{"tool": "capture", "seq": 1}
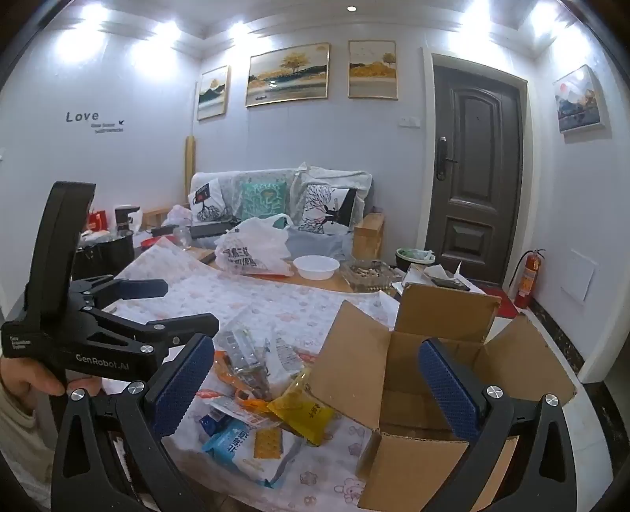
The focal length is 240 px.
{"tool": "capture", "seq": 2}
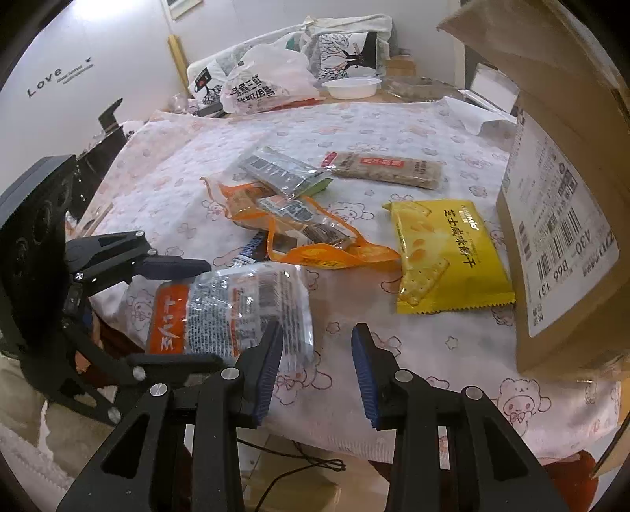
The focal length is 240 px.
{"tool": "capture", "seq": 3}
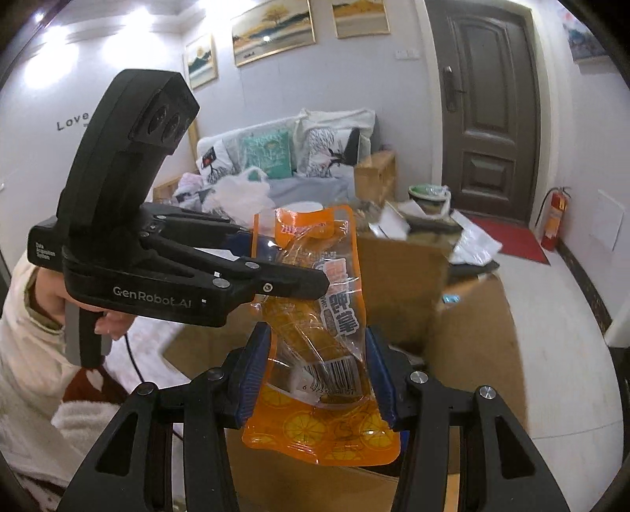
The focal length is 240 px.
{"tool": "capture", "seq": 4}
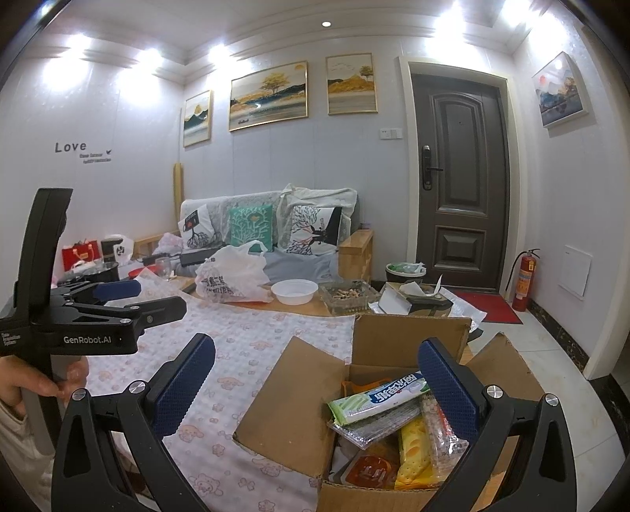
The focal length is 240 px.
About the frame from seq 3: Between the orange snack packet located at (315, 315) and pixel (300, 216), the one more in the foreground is the orange snack packet located at (315, 315).
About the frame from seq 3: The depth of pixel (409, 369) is 3 inches.
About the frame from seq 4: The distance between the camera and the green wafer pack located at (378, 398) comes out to 7 inches.
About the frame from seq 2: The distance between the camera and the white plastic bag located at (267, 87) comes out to 16 inches.
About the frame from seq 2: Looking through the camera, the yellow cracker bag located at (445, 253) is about 5 inches away.
